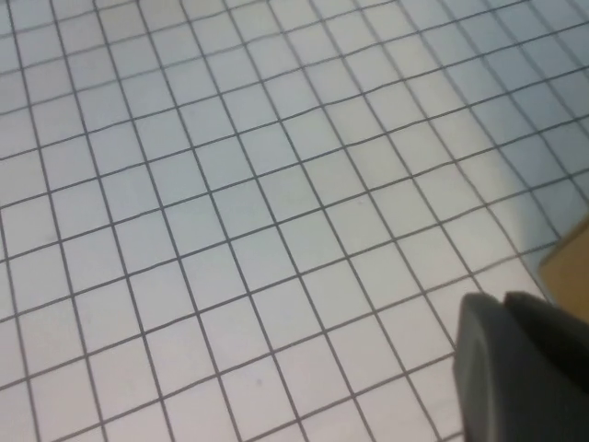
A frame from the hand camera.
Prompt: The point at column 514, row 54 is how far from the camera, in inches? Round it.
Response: 21 inches.

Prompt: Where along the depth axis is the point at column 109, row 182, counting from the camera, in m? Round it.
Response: 0.47 meters.

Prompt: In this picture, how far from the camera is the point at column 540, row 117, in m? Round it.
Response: 0.50 meters.

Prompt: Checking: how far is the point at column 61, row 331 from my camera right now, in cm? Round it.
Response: 41 centimeters.

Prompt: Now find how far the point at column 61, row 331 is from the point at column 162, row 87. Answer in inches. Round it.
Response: 10 inches.

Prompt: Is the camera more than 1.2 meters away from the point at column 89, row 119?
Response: No.

